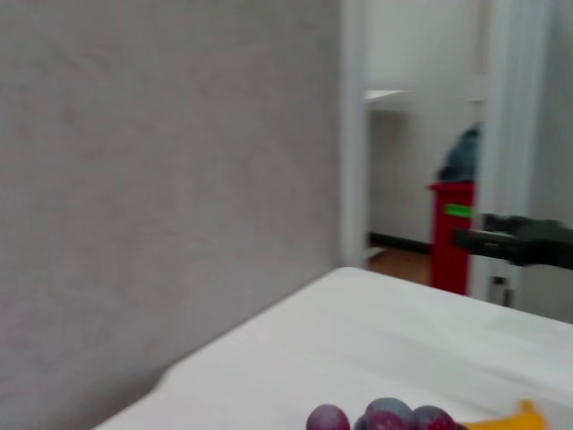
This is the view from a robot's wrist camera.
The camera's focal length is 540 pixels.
The z-distance from the camera to the banana at x=515, y=417 is 57.0 centimeters.
The z-distance from the camera to pixel x=410, y=369 is 69.1 centimeters.
The z-distance from the camera to pixel x=183, y=18 is 61.5 centimeters.
The z-distance from the camera to pixel x=200, y=212 is 69.3 centimeters.
